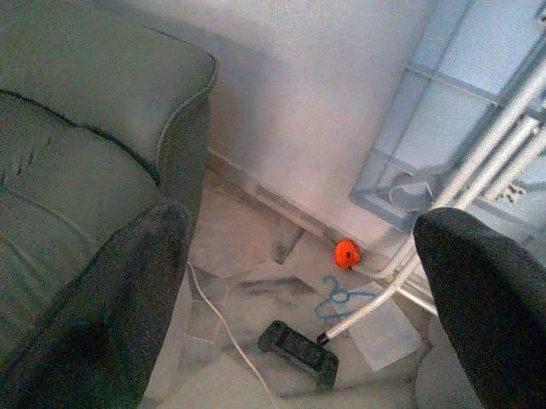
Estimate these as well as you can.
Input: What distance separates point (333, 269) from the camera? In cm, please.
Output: 111.4 centimeters
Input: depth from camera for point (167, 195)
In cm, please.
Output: 71.2 centimeters
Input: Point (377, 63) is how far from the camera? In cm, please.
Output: 81.8 centimeters
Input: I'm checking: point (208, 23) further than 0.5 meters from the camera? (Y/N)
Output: Y
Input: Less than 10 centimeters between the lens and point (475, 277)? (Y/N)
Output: Y
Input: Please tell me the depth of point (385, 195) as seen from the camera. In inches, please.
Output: 35.0 inches
